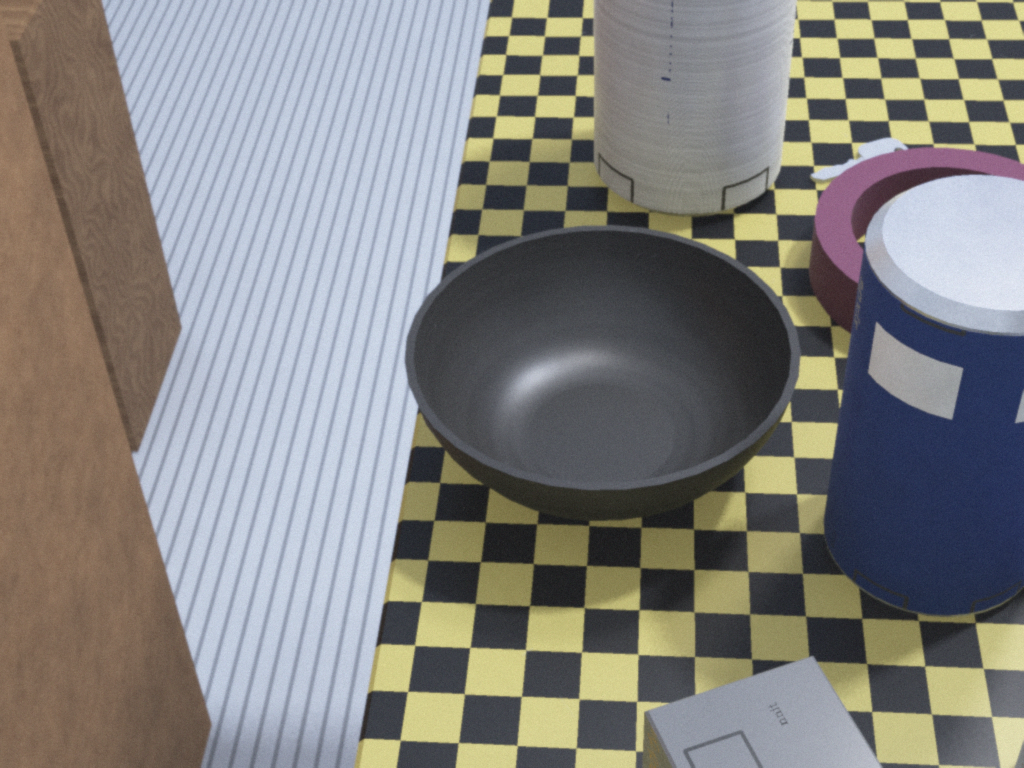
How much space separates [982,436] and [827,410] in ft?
0.413

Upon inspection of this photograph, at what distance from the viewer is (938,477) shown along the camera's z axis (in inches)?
16.82

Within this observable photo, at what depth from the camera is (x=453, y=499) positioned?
514 mm

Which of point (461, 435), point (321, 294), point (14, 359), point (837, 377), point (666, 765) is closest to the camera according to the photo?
point (666, 765)

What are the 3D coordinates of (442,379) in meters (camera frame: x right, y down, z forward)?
(-0.023, -0.002, 0.521)

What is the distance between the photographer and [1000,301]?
391 mm

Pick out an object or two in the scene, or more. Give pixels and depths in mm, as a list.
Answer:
- bowl [602,369]: 551 mm

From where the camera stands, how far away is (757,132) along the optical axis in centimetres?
59.6

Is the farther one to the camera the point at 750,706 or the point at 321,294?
the point at 321,294

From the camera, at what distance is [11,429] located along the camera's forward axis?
1039 mm

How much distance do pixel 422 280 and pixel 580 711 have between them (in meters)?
1.622

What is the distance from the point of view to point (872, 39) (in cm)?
71.4

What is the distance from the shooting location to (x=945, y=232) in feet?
1.352

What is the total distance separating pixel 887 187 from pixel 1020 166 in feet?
0.169

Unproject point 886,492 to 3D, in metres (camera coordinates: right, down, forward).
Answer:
(0.107, 0.031, 0.442)

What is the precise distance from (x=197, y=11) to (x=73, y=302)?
156.6 cm

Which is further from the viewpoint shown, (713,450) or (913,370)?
(713,450)

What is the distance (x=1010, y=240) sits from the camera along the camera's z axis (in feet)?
1.341
